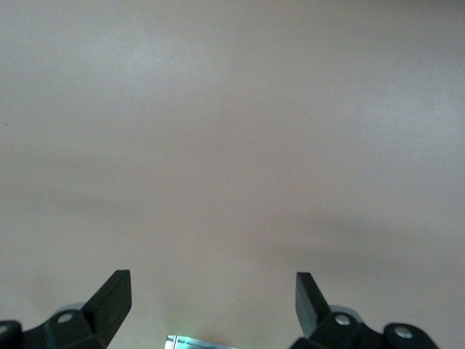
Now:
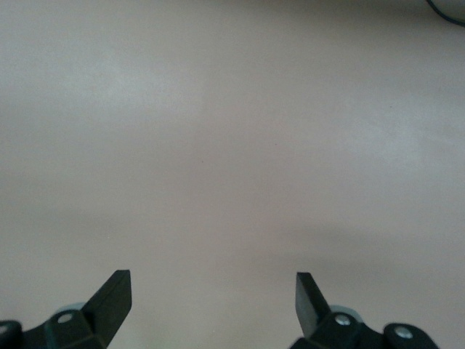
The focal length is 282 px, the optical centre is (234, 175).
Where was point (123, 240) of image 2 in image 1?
[146, 207]
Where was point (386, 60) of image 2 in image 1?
[429, 23]
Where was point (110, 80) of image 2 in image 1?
[136, 43]
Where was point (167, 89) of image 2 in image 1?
[193, 53]
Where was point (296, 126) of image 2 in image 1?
[326, 95]
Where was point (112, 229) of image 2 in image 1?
[136, 196]
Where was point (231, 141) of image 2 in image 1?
[258, 109]
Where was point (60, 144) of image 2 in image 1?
[85, 109]
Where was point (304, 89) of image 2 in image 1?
[337, 54]
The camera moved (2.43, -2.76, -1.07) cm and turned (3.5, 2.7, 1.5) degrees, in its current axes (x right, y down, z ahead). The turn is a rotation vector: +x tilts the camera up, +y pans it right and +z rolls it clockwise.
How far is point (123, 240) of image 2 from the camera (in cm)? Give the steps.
In image 1: (146, 207)
Lens distortion: small
With the camera's turn undone = (146, 207) rotated by (-3.5, -2.7, -1.5) degrees = (131, 228)
Shift in y = 228 − 240 = -12 px
Pixels from centre = 228 − 175 = 53 px
Depth = (focal length × move down − pixels from centre × move ahead) ÷ shift = (282 × (-2.76) − 53 × (-1.07)) ÷ (-12) = (-778.32 − (-56.71)) ÷ (-12) = -721.61 ÷ (-12) = 60.1 cm
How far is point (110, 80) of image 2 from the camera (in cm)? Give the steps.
In image 1: (136, 43)
Lens distortion: small
With the camera's turn undone = (136, 43) rotated by (-3.5, -2.7, -1.5) degrees = (120, 64)
Shift in y = 64 − 80 = -16 px
Pixels from centre = 64 − 175 = -111 px
Depth = (focal length × move down − pixels from centre × move ahead) ÷ shift = (282 × (-2.76) − (-111) × (-1.07)) ÷ (-16) = (-778.32 − 118.77) ÷ (-16) = -897.09 ÷ (-16) = 56.1 cm
